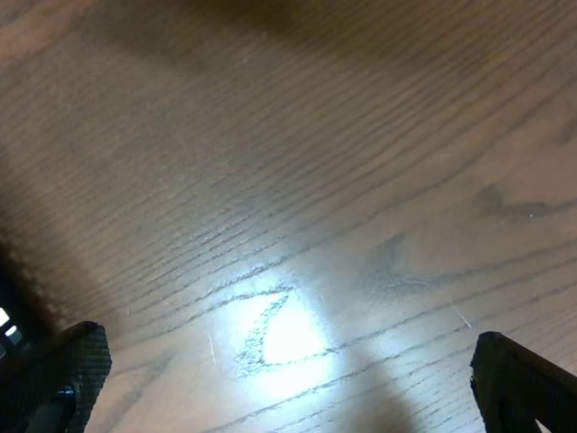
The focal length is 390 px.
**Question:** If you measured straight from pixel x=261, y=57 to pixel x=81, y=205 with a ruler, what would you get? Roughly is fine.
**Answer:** 5 inches.

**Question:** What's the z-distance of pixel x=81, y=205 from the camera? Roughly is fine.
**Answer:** 8 inches.

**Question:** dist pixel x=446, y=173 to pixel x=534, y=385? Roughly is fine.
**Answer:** 6 inches.

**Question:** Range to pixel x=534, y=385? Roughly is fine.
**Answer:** 3 inches.

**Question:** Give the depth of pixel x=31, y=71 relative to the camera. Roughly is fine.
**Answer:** 8 inches.

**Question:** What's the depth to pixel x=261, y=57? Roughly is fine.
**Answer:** 8 inches.

